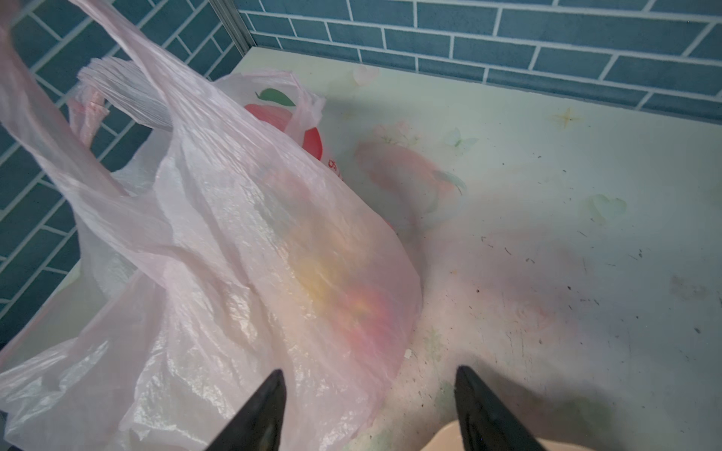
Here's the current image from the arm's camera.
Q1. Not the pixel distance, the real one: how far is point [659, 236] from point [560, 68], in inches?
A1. Straight line: 10.0in.

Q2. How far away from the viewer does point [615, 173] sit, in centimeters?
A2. About 32.5cm from the camera.

